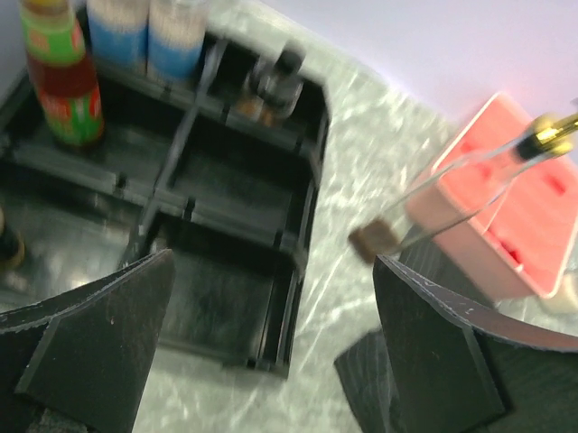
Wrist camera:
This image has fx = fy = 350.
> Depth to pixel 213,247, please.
37.4 centimeters
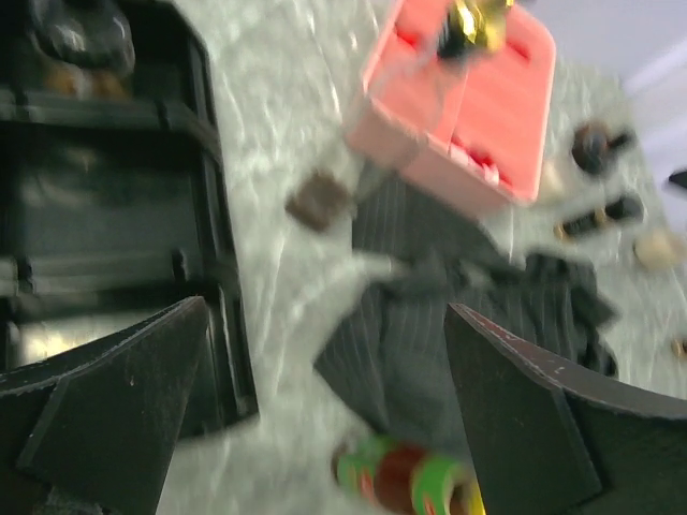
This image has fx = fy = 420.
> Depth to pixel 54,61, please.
28.9 centimeters
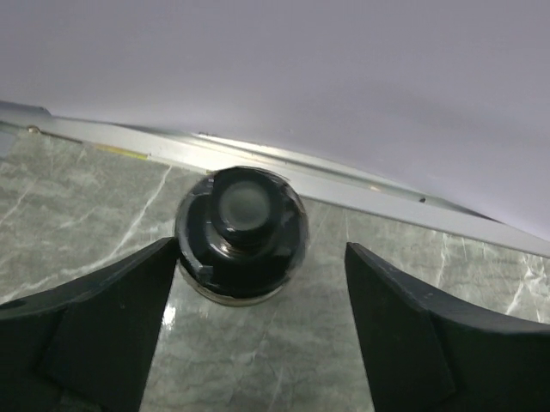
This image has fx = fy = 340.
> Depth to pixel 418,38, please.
15.1 centimeters
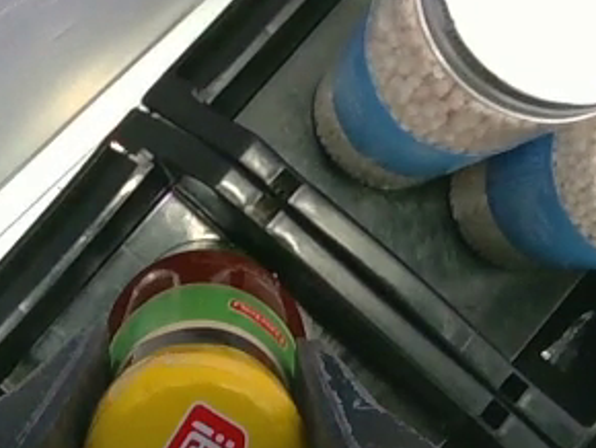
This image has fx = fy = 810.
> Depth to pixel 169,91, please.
26.0 centimeters
